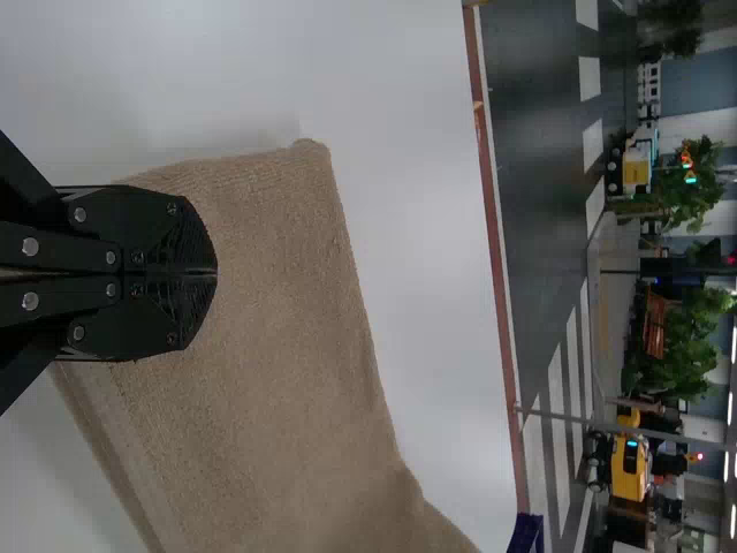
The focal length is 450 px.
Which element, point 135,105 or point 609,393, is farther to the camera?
point 609,393

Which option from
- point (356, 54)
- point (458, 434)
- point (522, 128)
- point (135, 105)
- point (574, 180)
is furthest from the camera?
point (574, 180)

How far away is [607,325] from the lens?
766.9 centimetres

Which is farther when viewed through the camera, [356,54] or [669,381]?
[669,381]

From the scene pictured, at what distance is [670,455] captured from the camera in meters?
8.54

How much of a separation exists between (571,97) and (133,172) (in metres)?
6.01

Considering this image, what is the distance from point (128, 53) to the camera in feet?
0.69

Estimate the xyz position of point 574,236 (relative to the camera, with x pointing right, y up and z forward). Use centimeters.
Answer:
(250.6, 42.9, 547.2)

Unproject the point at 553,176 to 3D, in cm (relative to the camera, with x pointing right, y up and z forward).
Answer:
(187.9, 96.5, 456.1)

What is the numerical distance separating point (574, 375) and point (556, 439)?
975mm

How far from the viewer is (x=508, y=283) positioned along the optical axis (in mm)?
3349

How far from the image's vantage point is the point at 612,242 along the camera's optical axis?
7572 mm

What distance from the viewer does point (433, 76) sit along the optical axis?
0.47 meters

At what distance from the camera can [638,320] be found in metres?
11.16

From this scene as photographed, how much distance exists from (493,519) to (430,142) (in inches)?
20.63

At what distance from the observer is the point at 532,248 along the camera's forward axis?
12.864ft

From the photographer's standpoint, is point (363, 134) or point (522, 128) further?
point (522, 128)

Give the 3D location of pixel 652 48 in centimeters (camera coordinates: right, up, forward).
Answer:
(767.1, 601.9, 1205.7)

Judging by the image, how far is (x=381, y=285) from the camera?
391 millimetres

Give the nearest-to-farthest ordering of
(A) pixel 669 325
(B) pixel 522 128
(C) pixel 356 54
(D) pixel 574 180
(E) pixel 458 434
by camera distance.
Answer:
(C) pixel 356 54 < (E) pixel 458 434 < (B) pixel 522 128 < (D) pixel 574 180 < (A) pixel 669 325

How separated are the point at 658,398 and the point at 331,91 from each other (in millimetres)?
12012

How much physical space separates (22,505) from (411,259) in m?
0.33

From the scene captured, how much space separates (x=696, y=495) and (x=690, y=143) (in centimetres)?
741.9
